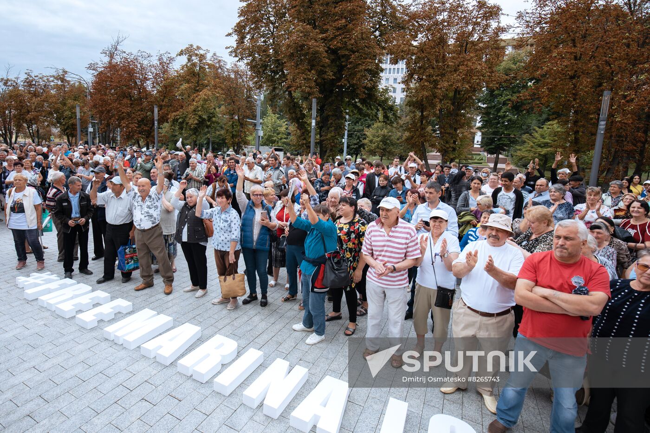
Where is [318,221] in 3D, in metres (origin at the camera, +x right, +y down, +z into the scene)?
(-0.08, 0.06, 4.26)

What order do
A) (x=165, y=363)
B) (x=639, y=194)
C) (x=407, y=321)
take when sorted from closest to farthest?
(x=165, y=363)
(x=407, y=321)
(x=639, y=194)

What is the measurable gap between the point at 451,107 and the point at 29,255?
59.6 ft

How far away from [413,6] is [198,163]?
16.1 meters

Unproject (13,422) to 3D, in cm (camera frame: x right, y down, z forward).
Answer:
(-288, 190, 326)

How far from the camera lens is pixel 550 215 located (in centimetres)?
393

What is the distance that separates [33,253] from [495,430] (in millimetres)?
9173

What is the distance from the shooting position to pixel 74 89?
121ft

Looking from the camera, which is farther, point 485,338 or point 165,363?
point 165,363

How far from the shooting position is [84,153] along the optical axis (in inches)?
534

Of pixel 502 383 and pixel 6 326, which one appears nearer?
pixel 502 383

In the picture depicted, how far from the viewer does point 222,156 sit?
1588 cm

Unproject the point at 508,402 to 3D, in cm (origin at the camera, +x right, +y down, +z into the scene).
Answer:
(165, 167, 317)

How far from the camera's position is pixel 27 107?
3209 cm

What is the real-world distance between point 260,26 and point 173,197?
19348 millimetres

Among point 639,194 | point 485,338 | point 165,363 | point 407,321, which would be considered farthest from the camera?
point 639,194

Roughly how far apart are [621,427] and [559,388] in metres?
0.58

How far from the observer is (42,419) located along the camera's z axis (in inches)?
130

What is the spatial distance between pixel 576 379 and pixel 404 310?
172 cm

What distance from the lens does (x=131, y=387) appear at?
12.4 feet

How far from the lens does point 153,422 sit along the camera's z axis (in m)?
3.32

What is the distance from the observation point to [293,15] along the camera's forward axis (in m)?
19.6

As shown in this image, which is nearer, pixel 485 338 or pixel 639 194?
pixel 485 338
